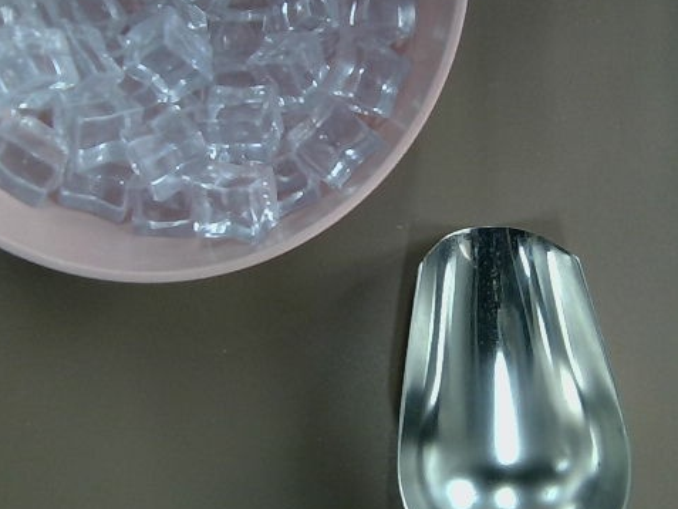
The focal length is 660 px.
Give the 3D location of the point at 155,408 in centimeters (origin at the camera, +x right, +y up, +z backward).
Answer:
(-8.6, -7.3, -31.8)

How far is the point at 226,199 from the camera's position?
229 mm

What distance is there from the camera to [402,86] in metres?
0.225

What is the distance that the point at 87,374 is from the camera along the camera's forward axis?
0.317 meters

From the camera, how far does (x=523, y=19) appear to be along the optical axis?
0.288 meters

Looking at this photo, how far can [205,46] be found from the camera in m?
0.241

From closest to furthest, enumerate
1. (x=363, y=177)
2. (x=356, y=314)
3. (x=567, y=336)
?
(x=363, y=177) → (x=567, y=336) → (x=356, y=314)

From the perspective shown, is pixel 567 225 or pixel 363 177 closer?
pixel 363 177

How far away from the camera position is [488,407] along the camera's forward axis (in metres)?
0.288

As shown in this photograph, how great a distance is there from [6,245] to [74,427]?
0.140m

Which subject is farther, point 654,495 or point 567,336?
point 654,495

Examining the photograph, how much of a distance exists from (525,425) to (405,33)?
17.5 cm

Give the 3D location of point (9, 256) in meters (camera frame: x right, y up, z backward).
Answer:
(-0.152, -0.001, -0.312)

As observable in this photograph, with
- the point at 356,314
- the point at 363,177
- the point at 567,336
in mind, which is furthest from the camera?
the point at 356,314

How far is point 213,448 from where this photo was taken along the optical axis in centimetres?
32.0

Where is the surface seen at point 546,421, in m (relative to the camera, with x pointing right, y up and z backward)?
(0.091, -0.073, -0.287)

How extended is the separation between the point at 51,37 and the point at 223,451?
0.196 metres

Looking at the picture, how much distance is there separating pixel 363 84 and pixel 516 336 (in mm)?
131

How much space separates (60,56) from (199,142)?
0.054m

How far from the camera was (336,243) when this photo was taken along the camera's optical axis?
12.02 inches

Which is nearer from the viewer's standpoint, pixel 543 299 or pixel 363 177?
pixel 363 177

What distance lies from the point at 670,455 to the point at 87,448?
0.279 metres

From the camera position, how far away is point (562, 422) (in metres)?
0.286
